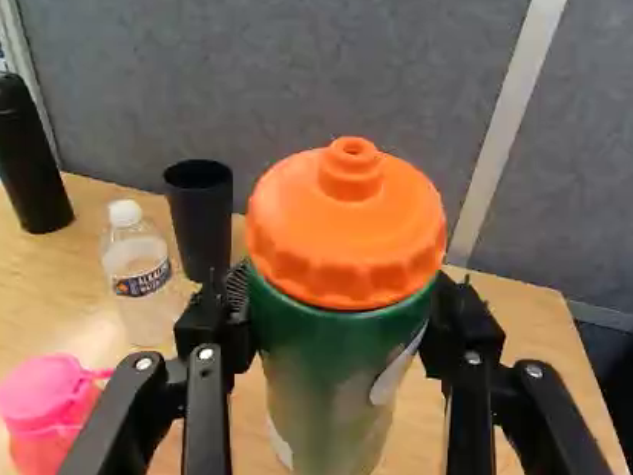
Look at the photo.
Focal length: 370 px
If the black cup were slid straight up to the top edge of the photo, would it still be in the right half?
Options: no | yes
no

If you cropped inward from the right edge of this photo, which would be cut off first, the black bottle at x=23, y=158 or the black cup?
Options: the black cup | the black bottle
the black cup

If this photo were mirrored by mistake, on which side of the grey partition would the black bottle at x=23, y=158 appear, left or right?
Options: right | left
right

